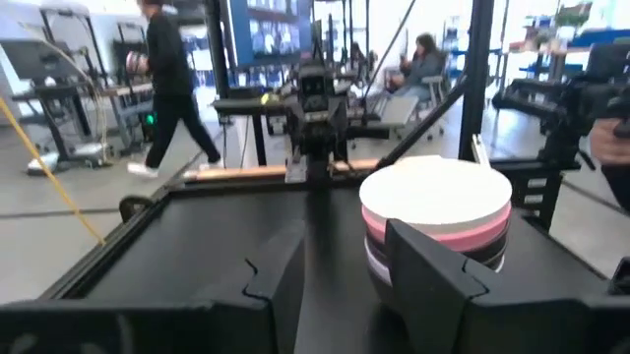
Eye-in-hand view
**Question:** At what distance from the camera does the point at (0, 179) appear?
A: 355.8 cm
B: 46.7 cm
C: 180.8 cm
D: 91.9 cm
**Answer:** A

**Question:** Estimate depth: the point at (527, 270).
A: 79.7 cm
B: 44.3 cm
**Answer:** B

**Question:** Which one is farther, camera-wise: the point at (570, 147) or the point at (129, 119)?
A: the point at (129, 119)
B: the point at (570, 147)
**Answer:** A

**Question:** Estimate the camera's range to the point at (151, 232).
A: 60.9 cm
B: 112.3 cm
**Answer:** A

**Question:** Nearer to camera: the point at (357, 223), or the point at (502, 136)?
A: the point at (502, 136)
B: the point at (357, 223)
**Answer:** B

